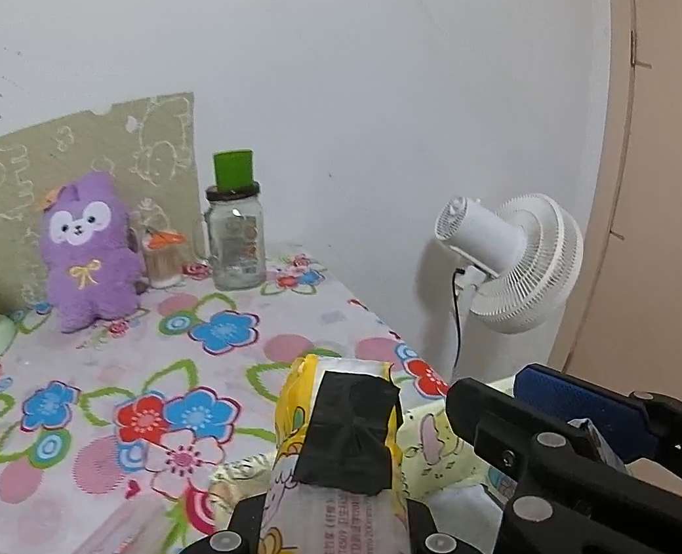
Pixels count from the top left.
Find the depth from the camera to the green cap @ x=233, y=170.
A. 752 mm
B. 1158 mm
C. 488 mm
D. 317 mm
C. 488 mm
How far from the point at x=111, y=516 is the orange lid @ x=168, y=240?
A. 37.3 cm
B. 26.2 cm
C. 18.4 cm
A. 37.3 cm
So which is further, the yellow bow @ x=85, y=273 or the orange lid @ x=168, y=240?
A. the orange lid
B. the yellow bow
A. the orange lid
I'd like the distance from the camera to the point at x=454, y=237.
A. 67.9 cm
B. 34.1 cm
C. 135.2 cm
A. 67.9 cm
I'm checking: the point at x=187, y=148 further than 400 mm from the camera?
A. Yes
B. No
A. Yes
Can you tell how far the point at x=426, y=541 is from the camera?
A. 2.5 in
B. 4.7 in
A. 2.5 in
